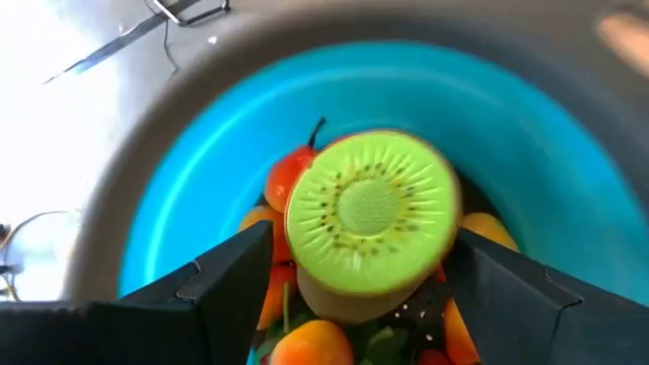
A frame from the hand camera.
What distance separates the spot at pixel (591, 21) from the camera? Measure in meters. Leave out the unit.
0.091
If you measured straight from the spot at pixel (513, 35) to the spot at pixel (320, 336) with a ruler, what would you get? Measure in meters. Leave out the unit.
0.118
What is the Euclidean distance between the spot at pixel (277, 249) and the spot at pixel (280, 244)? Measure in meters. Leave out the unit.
0.003
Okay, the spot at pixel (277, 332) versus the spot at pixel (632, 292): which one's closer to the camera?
spot at pixel (632, 292)
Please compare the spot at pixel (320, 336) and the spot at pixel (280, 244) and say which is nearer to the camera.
spot at pixel (320, 336)
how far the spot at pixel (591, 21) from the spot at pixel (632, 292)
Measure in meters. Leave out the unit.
0.080
